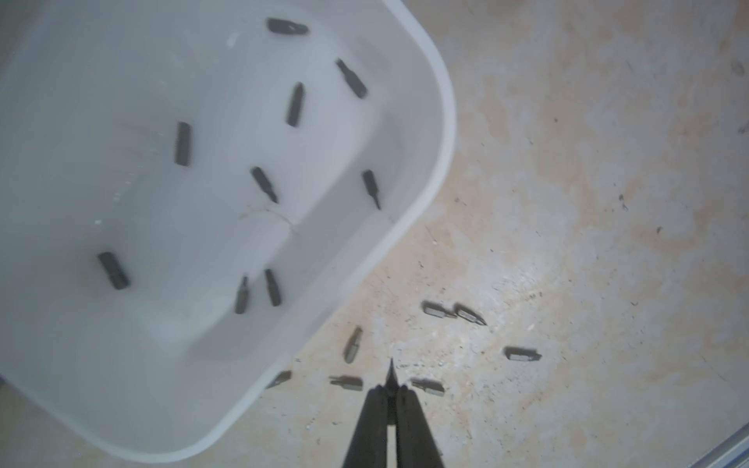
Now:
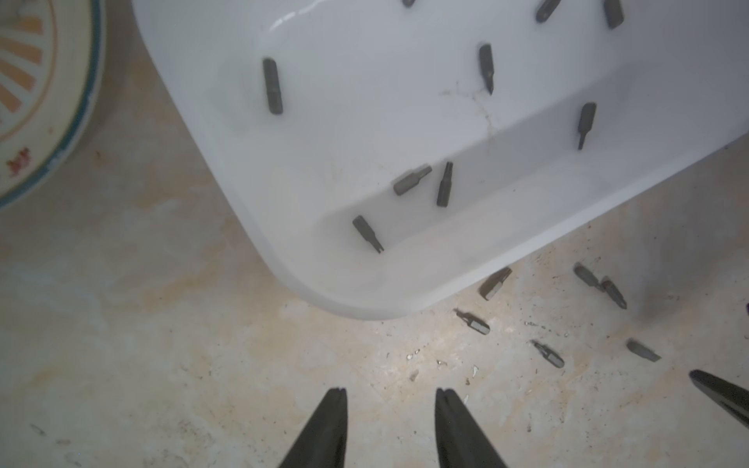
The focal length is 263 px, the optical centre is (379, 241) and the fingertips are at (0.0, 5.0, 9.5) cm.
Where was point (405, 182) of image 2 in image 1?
[239, 300]
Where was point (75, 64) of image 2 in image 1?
out of view
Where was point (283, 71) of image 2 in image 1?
[120, 255]
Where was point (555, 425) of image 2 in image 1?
[464, 442]
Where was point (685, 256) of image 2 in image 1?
[531, 254]
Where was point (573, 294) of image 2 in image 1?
[431, 328]
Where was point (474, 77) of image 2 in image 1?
[260, 194]
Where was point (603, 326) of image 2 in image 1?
[473, 345]
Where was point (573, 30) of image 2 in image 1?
[329, 116]
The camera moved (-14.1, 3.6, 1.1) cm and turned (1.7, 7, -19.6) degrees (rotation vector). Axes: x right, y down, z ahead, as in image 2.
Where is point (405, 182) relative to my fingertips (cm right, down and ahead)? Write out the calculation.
In image 1: (239, 300)
Lens distortion: small
Corrected for the turn = (239, 300) rotated by (-1.7, -7, 19.6) degrees = (180, 253)
Disparity in x = 180 - 405 = -225 px
Pixels from centre = 180 - 379 = -199 px
Depth = (focal length × move right - pixels from centre × move ahead) / disparity = (263 × (-14.1) - (-199) × 1.1) / (-225) = (-3708.3 - (-218.9)) / (-225) = -3489.4 / (-225) = 15.5 cm
Right of the camera ≈ 1.5 cm
Down from the camera ≈ -3.3 cm
From the fingertips = (right, down, depth) - fingertips = (1.5, -3.3, 15.5) - (0.0, 5.0, 9.5) = (1.5, -8.3, 6.0) cm
Would the fingertips close on that exact spot? no
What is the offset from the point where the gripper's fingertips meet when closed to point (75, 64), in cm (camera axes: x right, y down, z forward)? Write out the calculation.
In image 1: out of view, so can't triangulate
Estimated depth ≈ 12.7 cm
Right of the camera ≈ -14.8 cm
Down from the camera ≈ -8.1 cm
From the fingertips = (right, down, depth) - fingertips = (-14.8, -8.1, 12.7) - (0.0, 5.0, 9.5) = (-14.8, -13.1, 3.2) cm
Would the fingertips close on that exact spot? no
